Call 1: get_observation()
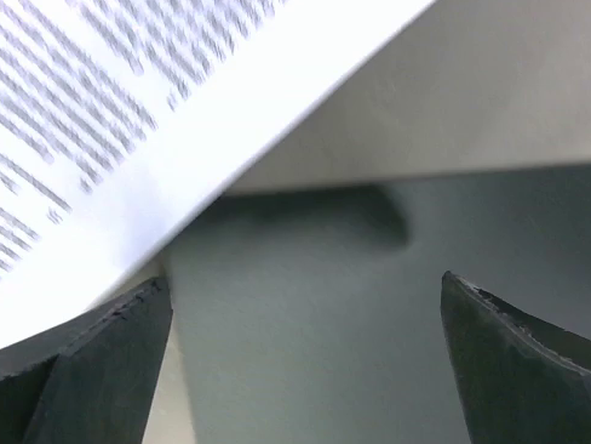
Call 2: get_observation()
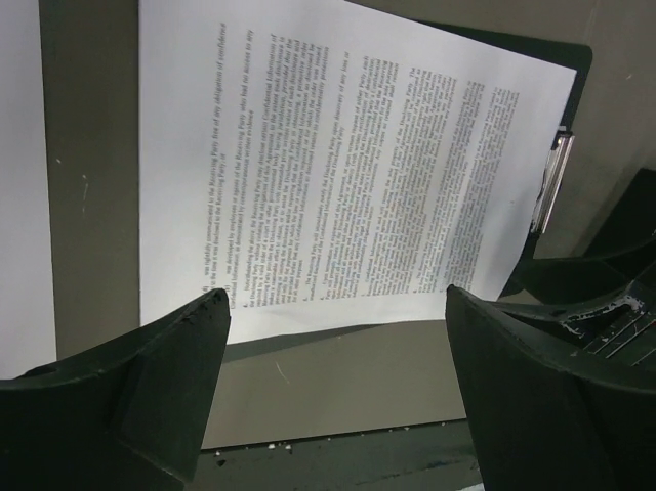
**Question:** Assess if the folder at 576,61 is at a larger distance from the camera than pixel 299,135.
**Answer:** Yes

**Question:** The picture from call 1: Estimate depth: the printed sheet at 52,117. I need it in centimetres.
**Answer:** Approximately 12.4 cm

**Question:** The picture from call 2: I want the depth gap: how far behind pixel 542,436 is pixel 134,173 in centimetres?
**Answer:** Approximately 12.4 cm

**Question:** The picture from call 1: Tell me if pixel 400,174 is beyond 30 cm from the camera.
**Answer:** No

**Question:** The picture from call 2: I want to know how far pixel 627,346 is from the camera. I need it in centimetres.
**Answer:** Approximately 21.3 cm

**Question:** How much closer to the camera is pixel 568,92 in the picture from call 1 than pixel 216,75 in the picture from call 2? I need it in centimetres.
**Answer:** 4.5 cm

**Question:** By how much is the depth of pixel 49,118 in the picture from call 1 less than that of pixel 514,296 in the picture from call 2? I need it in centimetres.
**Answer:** 26.9 cm

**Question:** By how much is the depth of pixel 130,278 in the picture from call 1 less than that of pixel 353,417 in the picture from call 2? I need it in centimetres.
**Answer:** 20.9 cm

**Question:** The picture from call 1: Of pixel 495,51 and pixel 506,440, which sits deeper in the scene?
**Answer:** Pixel 495,51

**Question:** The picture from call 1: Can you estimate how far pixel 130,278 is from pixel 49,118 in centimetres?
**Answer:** Approximately 5.3 cm

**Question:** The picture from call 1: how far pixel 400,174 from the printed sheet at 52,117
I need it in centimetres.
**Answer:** Approximately 10.3 cm

